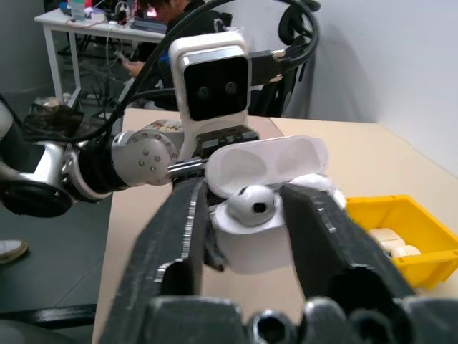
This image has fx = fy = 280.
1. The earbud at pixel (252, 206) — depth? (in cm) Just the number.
10.2
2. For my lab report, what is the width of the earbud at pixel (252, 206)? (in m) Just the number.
0.018
